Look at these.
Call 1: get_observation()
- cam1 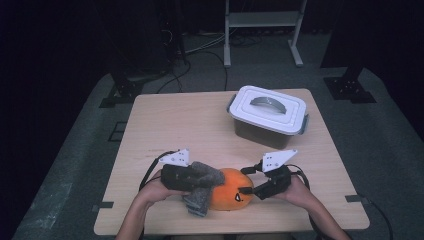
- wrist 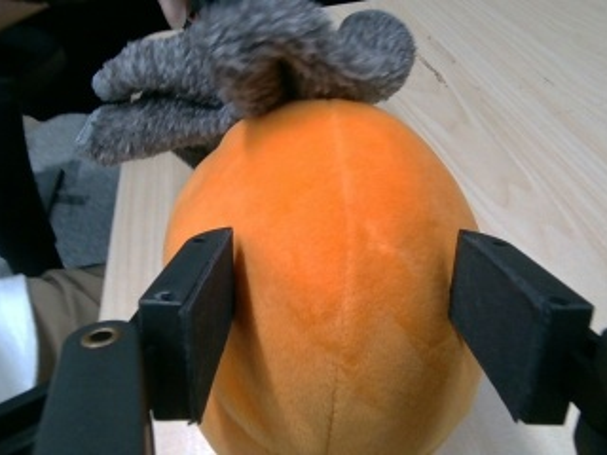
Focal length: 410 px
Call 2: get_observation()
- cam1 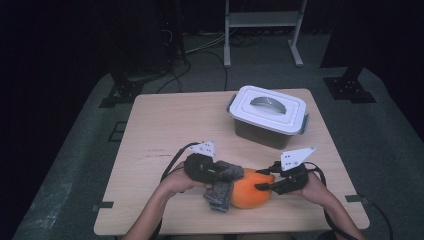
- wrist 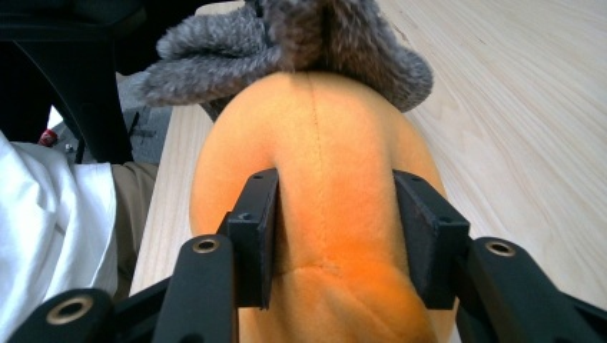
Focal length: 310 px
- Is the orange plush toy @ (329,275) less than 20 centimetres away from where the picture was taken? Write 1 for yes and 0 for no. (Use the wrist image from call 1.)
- 1
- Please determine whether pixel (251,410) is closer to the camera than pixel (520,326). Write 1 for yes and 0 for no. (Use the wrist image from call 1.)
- 0
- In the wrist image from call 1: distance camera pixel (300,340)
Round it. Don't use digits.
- nine centimetres
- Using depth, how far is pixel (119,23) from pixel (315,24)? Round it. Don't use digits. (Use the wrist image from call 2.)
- thirty-two centimetres
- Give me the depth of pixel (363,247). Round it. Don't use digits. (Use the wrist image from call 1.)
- nine centimetres
